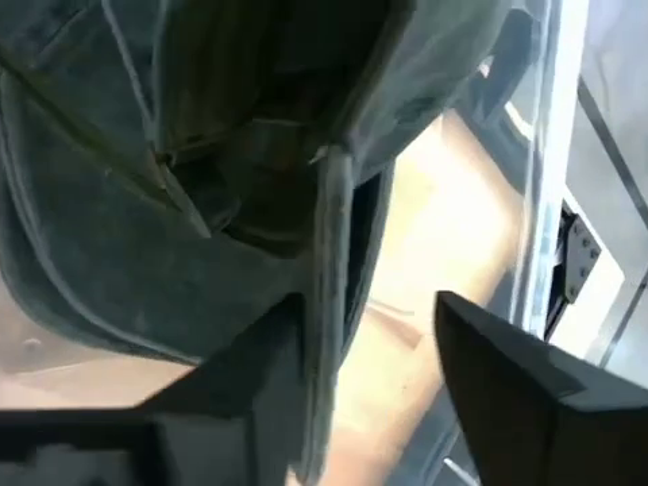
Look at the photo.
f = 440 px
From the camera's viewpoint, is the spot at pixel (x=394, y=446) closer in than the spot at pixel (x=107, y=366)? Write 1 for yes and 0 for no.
0

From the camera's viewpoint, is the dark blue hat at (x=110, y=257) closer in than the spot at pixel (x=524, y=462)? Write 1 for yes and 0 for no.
0

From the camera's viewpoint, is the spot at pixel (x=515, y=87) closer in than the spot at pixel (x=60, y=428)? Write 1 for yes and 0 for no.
0

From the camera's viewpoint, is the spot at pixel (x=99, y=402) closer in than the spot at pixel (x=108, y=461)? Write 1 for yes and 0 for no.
0

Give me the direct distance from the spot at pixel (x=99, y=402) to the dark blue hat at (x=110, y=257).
Approximately 8.5 cm.

